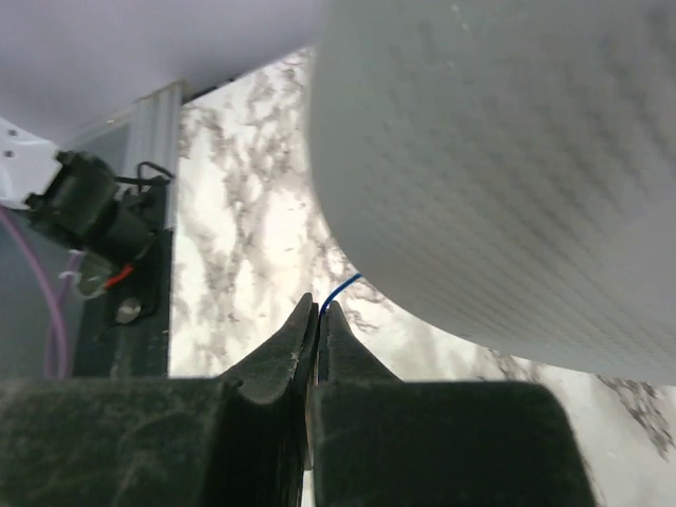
Query: What distance is the surface at x=292, y=192 from the camera at?
Result: The distance between the lens and the surface at x=292, y=192 is 0.458 m.
Query: quick q: the surface at x=31, y=193 farther from cam than the surface at x=224, y=273? (Y/N)
Result: N
Query: Could you estimate how far the surface at x=349, y=266 is from the camera?
Result: From the viewpoint of this photo, the surface at x=349, y=266 is 0.391 m away.
Query: Give the depth of the surface at x=0, y=320 relative to the camera.
Result: The distance between the lens and the surface at x=0, y=320 is 0.540 m.
Query: Would you say the surface at x=281, y=39 sits under 0.42 m away from the camera? (Y/N)
Result: N
Query: the camera and the surface at x=635, y=413 more than 0.5 m apart? (Y/N)
Result: N
Query: I need the actual distance from the surface at x=224, y=273 to the surface at x=31, y=193, not the on-screen one.
Result: A string stretched from the surface at x=224, y=273 to the surface at x=31, y=193 would measure 0.184 m.
